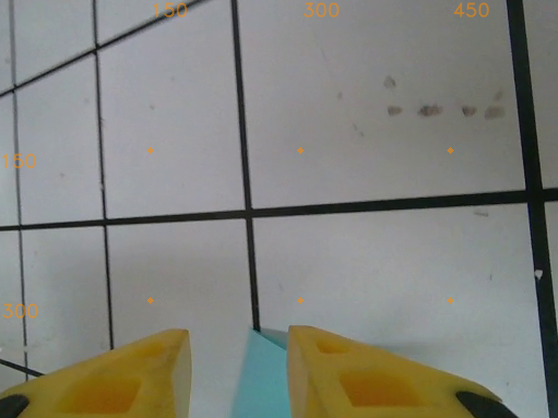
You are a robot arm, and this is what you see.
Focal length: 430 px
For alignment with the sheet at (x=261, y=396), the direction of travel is right.
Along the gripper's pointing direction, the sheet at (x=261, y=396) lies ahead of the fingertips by 5.4 centimetres.
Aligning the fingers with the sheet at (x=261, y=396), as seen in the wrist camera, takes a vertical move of 8.4 centimetres down.
